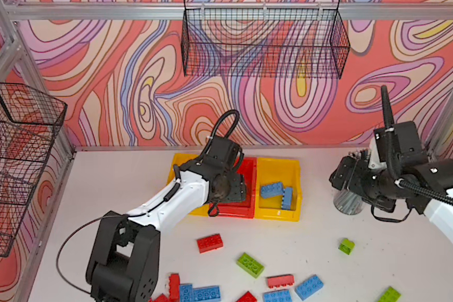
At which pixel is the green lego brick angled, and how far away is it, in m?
(389, 297), 0.901 m
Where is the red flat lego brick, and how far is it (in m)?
(276, 280), 0.925 m
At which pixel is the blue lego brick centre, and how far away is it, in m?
(277, 298), 0.902 m
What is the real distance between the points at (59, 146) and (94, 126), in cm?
13.6
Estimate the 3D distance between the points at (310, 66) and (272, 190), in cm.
36.6
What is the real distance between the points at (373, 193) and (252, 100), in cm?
57.4
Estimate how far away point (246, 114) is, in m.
1.201
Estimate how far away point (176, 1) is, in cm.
93.1
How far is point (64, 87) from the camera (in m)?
1.111
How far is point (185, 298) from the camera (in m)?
0.906
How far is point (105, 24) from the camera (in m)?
0.979
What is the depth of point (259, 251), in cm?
99.5
